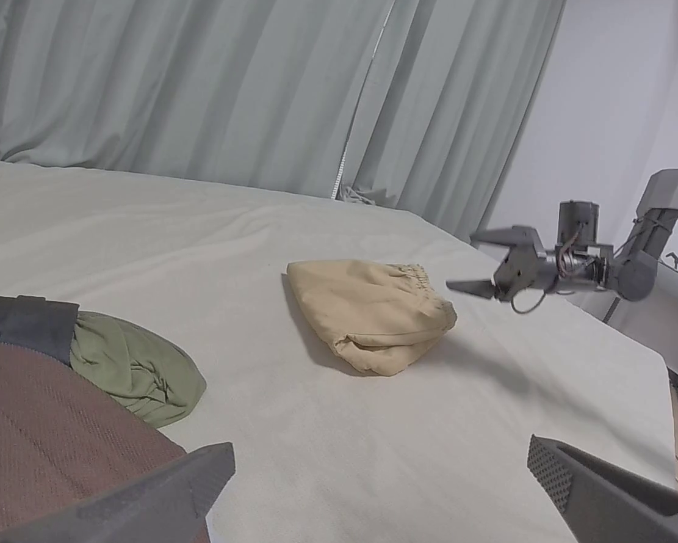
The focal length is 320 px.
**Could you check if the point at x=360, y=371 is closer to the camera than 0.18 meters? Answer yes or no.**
no

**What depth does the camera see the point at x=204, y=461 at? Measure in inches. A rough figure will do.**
3 inches

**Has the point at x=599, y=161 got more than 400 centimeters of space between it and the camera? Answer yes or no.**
no

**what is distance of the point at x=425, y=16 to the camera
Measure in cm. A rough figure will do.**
120 centimeters

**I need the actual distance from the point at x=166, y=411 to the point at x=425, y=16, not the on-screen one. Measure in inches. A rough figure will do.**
67 inches

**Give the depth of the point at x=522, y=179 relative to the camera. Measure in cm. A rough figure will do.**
198 centimeters

